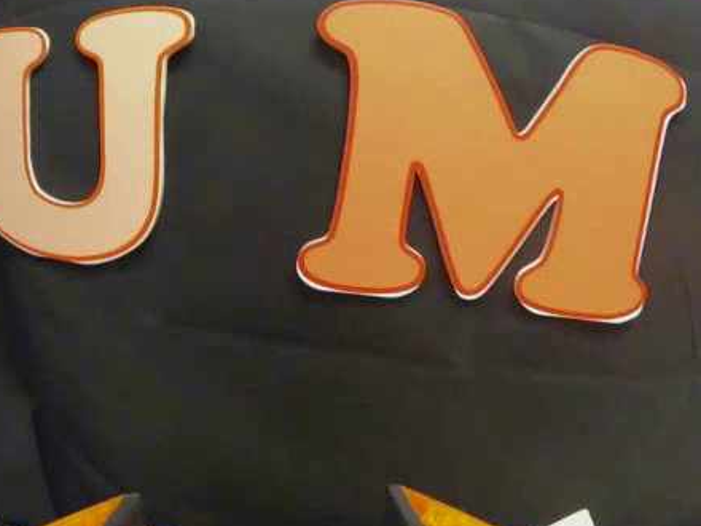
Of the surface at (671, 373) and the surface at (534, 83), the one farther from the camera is the surface at (671, 373).
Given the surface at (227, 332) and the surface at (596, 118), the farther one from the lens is the surface at (227, 332).
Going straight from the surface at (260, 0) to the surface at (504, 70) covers 23 centimetres.
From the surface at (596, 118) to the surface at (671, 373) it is 34 centimetres.
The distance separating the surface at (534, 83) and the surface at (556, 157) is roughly 8 centimetres.
